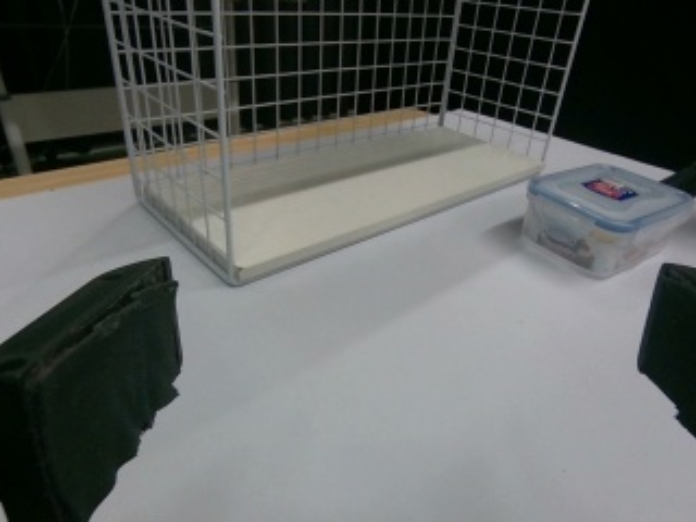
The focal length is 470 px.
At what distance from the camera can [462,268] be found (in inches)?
13.91

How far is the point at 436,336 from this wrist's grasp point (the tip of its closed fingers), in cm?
18.2

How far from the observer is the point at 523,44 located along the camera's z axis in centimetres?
80.9

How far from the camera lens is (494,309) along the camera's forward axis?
312 mm

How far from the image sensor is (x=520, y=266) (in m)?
0.363

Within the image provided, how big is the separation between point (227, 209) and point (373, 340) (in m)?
0.117

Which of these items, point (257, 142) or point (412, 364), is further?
point (257, 142)

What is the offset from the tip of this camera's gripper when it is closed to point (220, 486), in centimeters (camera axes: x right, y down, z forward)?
(-6.6, 8.5, 8.3)

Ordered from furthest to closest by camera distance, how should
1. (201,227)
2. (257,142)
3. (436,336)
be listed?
(257,142) > (201,227) > (436,336)

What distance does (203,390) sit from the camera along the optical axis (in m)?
0.238

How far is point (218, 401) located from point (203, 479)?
1.66 inches

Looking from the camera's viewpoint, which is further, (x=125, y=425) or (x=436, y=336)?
(x=436, y=336)

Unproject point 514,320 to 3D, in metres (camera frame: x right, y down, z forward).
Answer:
(0.109, 0.039, 0.304)

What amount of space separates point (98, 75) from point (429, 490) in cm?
201.9

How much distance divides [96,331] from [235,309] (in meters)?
0.231

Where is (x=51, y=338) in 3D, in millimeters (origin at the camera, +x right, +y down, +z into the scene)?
(-39, 10, 63)

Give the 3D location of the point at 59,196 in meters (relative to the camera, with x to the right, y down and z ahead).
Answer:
(-0.246, -0.055, 0.411)

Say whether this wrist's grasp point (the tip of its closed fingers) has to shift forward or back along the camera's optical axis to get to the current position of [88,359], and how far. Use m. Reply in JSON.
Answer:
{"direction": "back", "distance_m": 0.048}

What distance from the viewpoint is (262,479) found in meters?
0.199

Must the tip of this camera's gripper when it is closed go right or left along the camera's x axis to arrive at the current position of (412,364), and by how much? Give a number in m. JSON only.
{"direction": "right", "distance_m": 0.022}

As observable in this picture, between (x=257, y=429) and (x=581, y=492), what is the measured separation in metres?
0.147

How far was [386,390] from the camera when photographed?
246mm

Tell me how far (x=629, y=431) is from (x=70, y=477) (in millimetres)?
252

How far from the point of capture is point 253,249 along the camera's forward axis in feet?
1.085

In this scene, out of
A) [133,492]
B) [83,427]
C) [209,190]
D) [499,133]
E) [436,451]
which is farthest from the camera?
[499,133]

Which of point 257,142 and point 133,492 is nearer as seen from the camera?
point 133,492

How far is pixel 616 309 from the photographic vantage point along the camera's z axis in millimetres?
320
